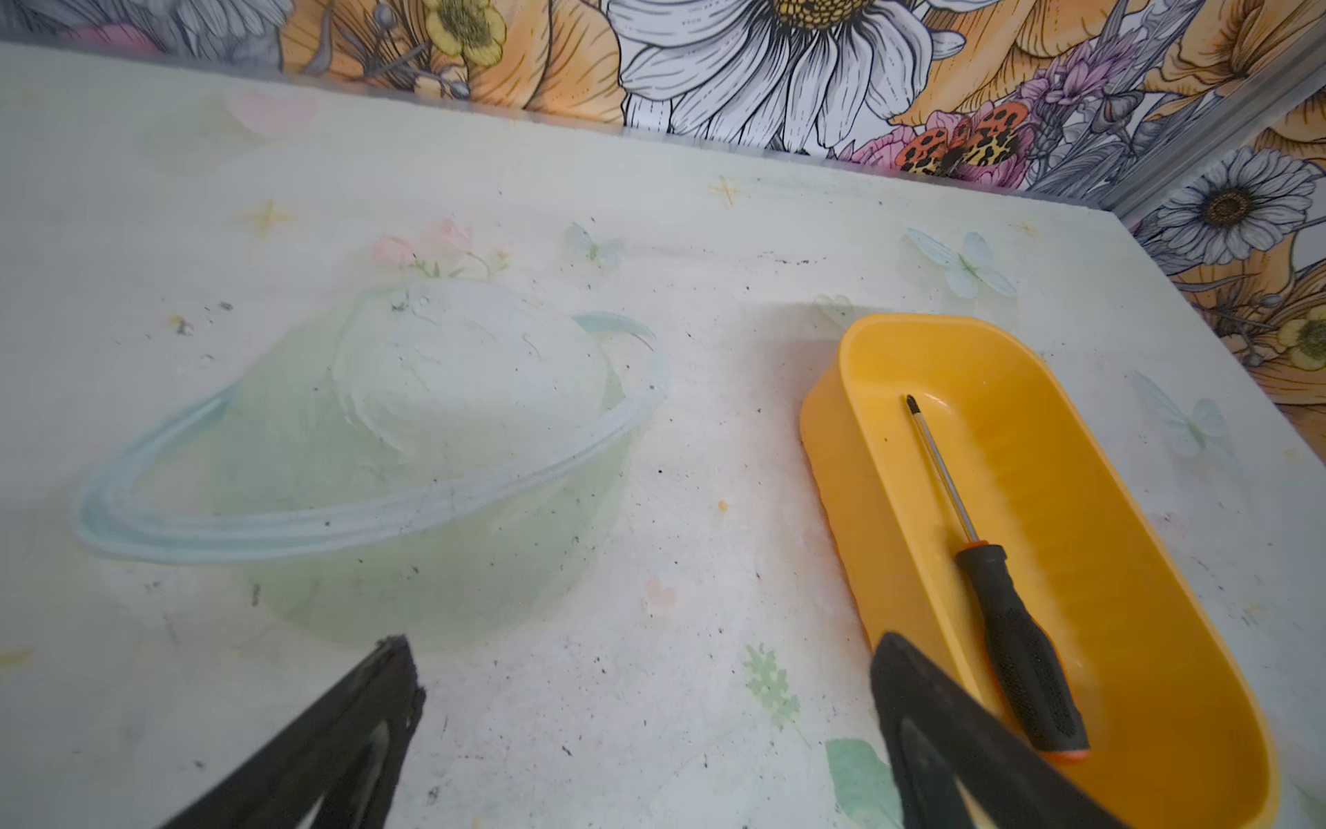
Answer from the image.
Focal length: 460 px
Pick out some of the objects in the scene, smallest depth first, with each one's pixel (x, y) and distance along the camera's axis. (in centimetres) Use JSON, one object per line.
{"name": "yellow plastic bin", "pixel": [1179, 737], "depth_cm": 23.1}
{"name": "black screwdriver", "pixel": [1027, 667], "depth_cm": 24.6}

